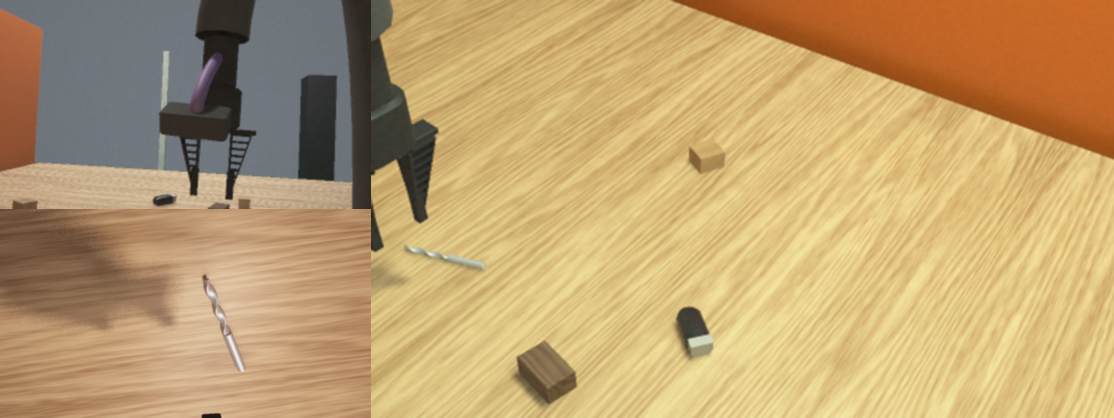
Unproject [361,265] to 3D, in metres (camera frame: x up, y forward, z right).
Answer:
(0.033, 0.158, 0.122)

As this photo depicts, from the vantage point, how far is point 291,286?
0.525 ft

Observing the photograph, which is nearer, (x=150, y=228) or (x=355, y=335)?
(x=150, y=228)

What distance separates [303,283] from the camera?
0.160 meters

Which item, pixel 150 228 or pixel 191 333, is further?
pixel 191 333

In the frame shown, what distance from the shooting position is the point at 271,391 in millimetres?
196

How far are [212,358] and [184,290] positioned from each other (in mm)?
59

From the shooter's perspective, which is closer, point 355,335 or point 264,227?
point 264,227

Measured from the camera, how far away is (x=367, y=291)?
0.543 feet

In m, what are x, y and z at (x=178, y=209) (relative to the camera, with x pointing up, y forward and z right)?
(0.063, 0.137, -0.004)

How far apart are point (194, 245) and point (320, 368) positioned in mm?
146

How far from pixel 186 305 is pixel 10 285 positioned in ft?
0.381

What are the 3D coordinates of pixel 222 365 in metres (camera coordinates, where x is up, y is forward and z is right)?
(-0.041, 0.182, 0.030)

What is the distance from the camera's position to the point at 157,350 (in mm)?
173

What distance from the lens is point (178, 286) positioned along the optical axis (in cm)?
15.5

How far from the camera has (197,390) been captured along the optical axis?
191 mm

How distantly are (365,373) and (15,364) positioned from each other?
284 millimetres

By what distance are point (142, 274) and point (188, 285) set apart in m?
0.032

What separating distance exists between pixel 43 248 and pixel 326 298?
19.5 centimetres

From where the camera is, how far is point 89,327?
0.163m

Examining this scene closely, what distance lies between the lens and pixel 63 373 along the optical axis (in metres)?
0.176
